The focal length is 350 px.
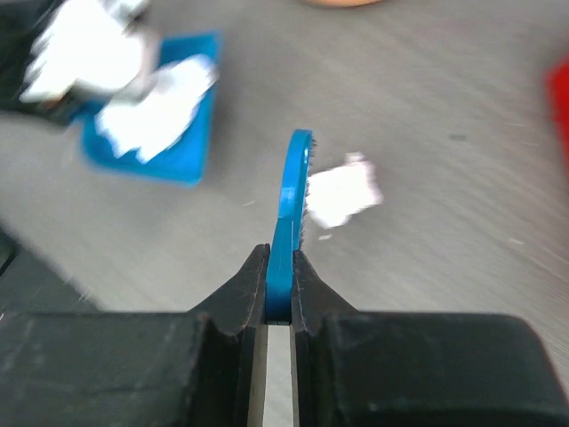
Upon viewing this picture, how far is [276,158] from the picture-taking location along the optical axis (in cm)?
33.8

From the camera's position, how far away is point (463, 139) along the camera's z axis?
12.64 inches

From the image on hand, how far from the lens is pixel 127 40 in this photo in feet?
0.664

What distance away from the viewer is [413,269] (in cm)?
32.0

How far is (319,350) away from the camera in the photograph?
0.155 ft

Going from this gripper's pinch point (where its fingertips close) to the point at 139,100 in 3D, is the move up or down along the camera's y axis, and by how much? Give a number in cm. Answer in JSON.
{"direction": "up", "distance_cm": 9.2}

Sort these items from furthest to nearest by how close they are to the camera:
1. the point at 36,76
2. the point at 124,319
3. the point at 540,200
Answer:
1. the point at 540,200
2. the point at 36,76
3. the point at 124,319

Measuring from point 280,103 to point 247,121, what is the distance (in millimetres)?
37

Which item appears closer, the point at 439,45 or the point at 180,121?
the point at 180,121

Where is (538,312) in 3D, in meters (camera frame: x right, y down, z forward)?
(0.225, 0.089, 0.308)

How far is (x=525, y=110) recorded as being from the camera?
31.6 centimetres

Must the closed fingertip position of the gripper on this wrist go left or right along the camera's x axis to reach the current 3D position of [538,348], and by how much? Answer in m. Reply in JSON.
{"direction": "right", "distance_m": 0.027}

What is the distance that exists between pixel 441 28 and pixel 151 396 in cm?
38.7

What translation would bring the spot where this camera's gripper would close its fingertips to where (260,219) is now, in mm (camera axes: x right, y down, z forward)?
(-22, -12, 188)

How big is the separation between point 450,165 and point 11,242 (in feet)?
1.474

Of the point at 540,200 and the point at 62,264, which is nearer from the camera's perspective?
the point at 540,200

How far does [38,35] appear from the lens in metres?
0.217

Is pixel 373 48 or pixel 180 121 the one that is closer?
pixel 180 121

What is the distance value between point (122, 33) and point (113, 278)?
0.240 meters

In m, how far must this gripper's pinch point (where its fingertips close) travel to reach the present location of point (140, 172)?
0.183

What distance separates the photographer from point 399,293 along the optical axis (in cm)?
32.0

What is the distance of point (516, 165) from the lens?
1.034ft

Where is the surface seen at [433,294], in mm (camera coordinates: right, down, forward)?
(135, 75, 317)

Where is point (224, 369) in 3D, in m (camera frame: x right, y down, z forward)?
(-0.009, 0.024, 0.052)

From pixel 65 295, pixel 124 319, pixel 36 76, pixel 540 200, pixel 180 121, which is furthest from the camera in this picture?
pixel 65 295

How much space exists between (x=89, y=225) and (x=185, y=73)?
191 millimetres

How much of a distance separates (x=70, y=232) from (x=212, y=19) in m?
0.263
